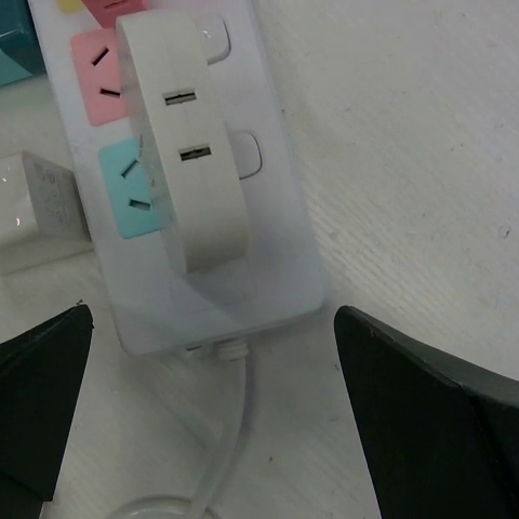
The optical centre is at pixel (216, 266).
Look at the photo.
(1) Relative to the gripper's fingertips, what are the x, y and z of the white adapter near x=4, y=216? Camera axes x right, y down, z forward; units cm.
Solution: (-6.4, -3.3, -1.9)
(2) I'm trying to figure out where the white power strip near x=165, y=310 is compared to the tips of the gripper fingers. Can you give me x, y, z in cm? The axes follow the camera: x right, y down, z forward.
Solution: (-1.7, -0.2, 0.4)
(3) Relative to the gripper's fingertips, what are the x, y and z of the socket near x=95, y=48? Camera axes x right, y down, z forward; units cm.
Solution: (-4.2, -9.7, 0.3)
